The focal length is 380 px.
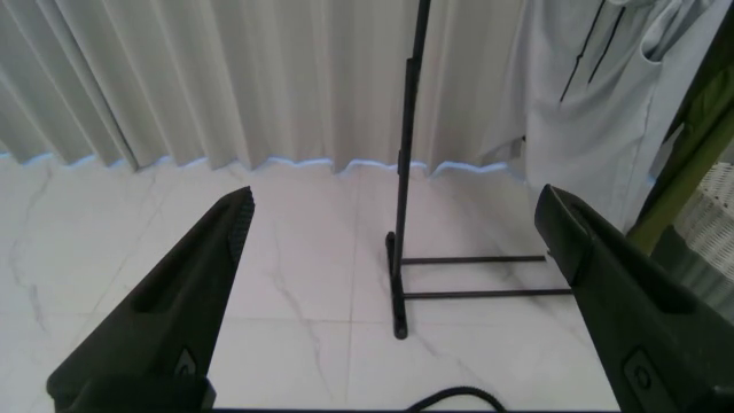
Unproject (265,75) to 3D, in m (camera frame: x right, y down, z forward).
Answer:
(-0.400, -0.518, 1.449)

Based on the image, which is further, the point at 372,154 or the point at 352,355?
the point at 372,154

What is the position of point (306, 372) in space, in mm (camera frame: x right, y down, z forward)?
(-171, 467, 1037)

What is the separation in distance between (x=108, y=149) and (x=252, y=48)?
850mm

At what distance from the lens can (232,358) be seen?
1060mm

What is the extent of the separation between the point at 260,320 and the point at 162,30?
3.527 feet

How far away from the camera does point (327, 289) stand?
1.245m

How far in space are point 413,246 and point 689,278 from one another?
802 mm

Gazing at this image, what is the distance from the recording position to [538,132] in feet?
2.841

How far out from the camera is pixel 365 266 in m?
1.317

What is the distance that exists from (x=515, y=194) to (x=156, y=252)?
146.2 centimetres

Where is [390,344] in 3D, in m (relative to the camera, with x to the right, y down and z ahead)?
(0.069, 0.412, 1.103)

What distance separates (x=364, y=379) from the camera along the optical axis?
1.027 m

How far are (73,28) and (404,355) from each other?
1568mm

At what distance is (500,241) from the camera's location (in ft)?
4.614

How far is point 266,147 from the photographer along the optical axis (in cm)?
169.0

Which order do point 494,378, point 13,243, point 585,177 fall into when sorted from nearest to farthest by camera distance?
point 585,177, point 494,378, point 13,243

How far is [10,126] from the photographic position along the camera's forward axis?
1.587 metres

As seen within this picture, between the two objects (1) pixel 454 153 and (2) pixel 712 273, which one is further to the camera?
(1) pixel 454 153

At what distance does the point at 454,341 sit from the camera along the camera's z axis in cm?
111.4

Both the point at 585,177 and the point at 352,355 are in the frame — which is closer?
the point at 585,177

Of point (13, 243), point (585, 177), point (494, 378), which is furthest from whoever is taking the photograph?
point (13, 243)

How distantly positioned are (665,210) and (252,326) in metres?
1.128
